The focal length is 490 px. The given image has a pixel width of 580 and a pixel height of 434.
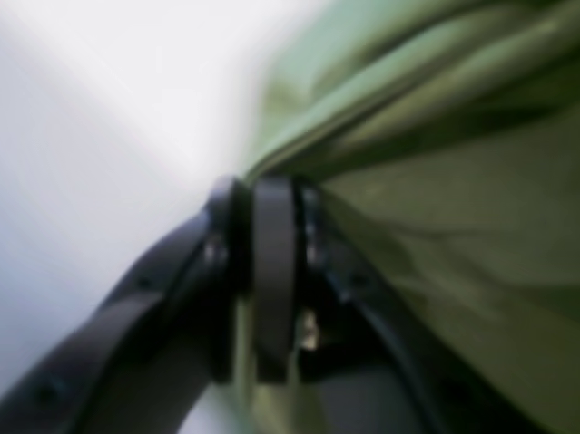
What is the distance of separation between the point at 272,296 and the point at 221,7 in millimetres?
199

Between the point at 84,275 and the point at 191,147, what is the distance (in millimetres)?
133

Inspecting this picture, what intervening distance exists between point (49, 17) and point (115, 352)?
1.096ft

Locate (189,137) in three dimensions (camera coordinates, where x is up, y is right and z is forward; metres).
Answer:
(0.044, -0.056, 0.273)

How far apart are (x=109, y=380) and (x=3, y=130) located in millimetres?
378

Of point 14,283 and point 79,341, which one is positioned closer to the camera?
point 79,341

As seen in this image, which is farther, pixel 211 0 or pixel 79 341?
pixel 211 0

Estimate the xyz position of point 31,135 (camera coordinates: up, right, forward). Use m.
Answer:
(0.060, -0.190, 0.352)

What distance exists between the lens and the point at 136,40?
28.7 cm

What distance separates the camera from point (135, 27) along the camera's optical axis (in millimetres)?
287

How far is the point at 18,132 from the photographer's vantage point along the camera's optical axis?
1.181 ft

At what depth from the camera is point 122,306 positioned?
7.6 cm

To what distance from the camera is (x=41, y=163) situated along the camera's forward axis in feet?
1.146

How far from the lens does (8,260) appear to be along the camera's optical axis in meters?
0.353

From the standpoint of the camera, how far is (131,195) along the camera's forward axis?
30.4 centimetres

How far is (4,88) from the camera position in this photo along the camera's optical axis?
1.198 ft

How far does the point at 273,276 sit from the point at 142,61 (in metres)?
0.231

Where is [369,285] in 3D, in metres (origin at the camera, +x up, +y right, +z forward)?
(-0.011, 0.013, 0.082)

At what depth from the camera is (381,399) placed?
0.072 meters

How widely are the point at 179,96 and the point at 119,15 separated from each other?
6.9 cm

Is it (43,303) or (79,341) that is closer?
(79,341)
